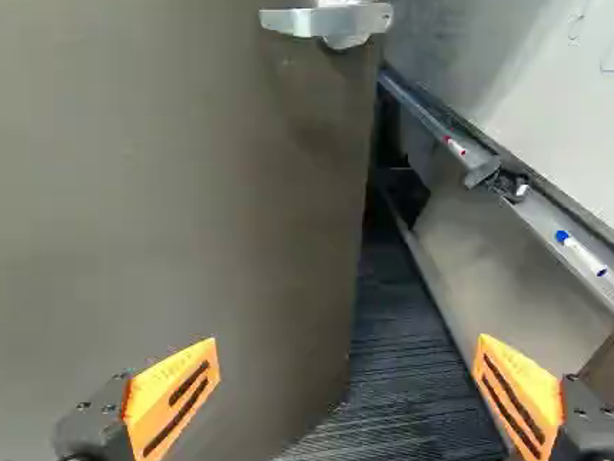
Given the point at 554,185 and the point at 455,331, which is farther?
the point at 455,331

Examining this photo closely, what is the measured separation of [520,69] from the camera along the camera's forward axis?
2.595 feet

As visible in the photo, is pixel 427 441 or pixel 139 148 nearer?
pixel 139 148

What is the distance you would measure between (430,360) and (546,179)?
0.746 metres

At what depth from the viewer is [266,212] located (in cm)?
54.3

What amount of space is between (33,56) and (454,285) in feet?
4.448

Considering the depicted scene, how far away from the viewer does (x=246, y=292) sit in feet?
1.948

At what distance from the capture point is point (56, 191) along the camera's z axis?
14.87 inches

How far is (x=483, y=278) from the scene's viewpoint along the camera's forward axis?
1.148m

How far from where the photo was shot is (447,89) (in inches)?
45.18

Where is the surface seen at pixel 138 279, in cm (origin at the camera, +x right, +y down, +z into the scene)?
(-22.2, 6.7, 46.8)

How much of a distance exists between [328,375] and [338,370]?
38mm

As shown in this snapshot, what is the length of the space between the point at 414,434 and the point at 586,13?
109.3 cm

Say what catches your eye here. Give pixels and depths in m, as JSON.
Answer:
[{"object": "door panel", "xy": [83, 198], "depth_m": 0.394}, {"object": "handle", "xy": [345, 10], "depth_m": 0.396}, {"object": "whiteboard", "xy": [557, 26], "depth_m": 0.678}]

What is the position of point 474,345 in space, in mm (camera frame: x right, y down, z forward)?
(596, 410, 1125)

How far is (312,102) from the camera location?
0.502 meters

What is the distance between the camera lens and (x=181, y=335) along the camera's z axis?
21.49 inches

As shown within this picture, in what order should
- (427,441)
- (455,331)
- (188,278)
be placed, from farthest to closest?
(455,331) → (427,441) → (188,278)
